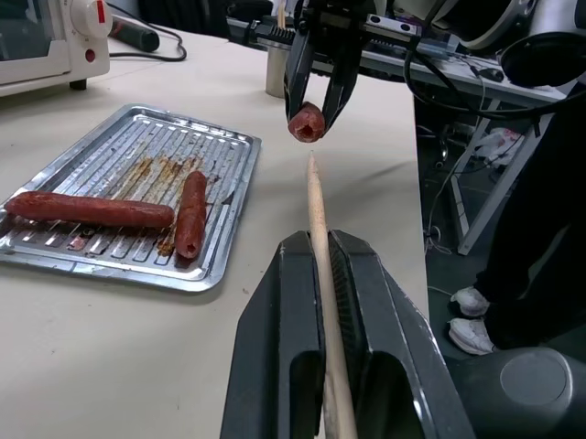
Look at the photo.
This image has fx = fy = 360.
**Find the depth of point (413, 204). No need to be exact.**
33 cm

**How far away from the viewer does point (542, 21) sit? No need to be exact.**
27 cm

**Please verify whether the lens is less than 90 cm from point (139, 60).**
yes

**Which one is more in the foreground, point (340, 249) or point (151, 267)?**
point (340, 249)

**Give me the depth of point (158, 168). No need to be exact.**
29 cm

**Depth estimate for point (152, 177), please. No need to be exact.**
28 cm

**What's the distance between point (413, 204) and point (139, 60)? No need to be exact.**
47 cm

